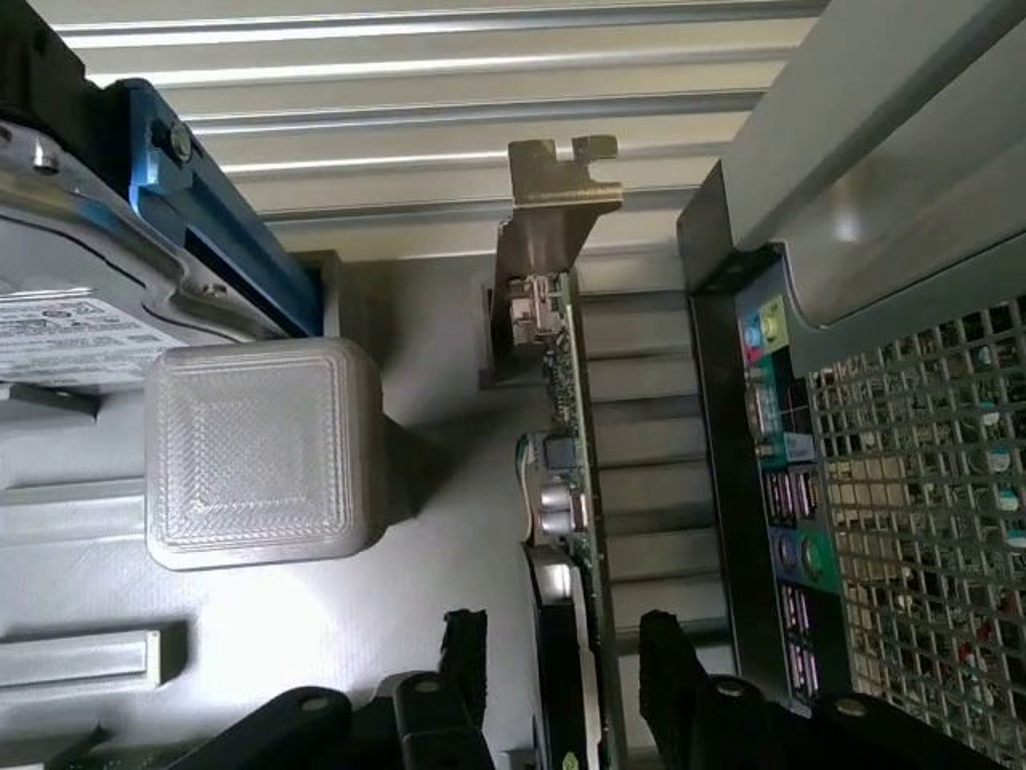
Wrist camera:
Estimate the grey ribbed block's real width, not how big it looks in the image. [centimetres] Answer in JSON. -> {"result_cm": 3}
The white label and the gpu: which of them is farther from the lens? Answer in JSON. -> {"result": "gpu"}
